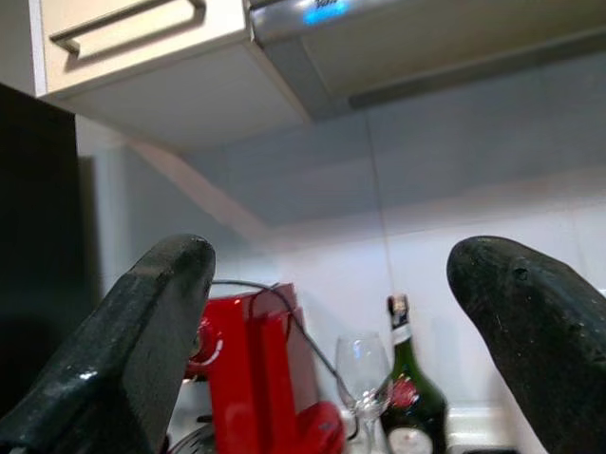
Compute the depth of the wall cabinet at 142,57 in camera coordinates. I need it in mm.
Around 441 mm.
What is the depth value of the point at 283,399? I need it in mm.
Around 508 mm.
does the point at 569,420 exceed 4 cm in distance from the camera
Yes.
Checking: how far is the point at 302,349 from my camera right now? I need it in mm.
Around 577 mm.
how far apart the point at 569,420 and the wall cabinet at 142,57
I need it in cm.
Around 49.7 cm.
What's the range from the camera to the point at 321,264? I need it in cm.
Around 67.3 cm.
